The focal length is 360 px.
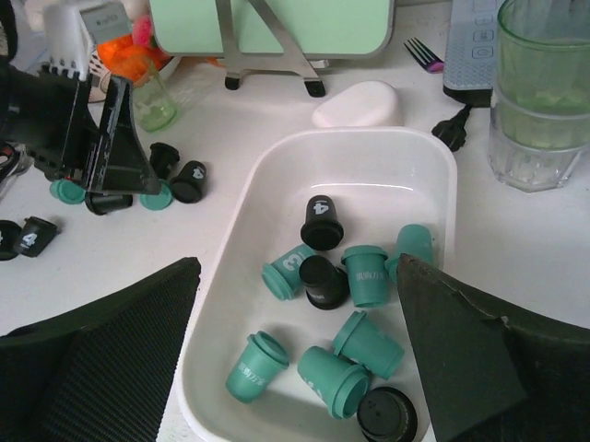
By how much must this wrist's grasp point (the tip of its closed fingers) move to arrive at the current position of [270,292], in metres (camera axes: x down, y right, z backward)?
(0.042, -0.018, -0.163)

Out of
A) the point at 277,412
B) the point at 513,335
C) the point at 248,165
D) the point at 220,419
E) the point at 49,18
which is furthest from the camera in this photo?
the point at 248,165

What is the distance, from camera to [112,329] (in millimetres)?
83

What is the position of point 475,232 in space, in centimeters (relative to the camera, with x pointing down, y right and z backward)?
(0.8, 14.4, -29.2)

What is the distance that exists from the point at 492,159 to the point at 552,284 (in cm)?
11.3

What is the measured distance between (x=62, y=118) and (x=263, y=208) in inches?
7.06

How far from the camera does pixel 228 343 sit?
280mm

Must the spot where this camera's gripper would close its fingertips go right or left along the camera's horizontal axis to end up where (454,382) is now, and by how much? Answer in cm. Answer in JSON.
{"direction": "right", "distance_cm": 4.7}

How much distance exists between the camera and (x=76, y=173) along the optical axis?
12.04 inches

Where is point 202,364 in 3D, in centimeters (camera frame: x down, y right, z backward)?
(9.8, -6.6, -24.9)

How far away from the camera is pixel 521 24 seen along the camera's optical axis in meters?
0.234

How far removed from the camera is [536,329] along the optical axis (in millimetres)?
72

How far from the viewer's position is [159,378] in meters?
0.110

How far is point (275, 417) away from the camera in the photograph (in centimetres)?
25.9

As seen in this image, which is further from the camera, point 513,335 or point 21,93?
point 21,93

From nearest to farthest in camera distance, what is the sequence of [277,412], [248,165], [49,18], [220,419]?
[220,419], [277,412], [49,18], [248,165]

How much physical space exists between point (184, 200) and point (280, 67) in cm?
19.8

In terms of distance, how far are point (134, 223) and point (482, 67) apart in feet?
1.280

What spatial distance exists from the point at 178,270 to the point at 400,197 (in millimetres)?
239

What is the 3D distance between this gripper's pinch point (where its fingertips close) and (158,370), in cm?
6.0

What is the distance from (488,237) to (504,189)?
5.0 centimetres

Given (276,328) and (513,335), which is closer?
(513,335)

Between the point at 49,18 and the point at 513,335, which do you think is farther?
the point at 49,18

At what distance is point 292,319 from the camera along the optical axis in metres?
0.296

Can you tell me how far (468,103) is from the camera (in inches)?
13.45

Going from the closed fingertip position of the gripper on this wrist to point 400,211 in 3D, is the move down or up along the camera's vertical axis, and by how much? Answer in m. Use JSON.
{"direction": "up", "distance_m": 0.028}

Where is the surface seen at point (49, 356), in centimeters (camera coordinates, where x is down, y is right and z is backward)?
(2.4, -4.4, -6.3)
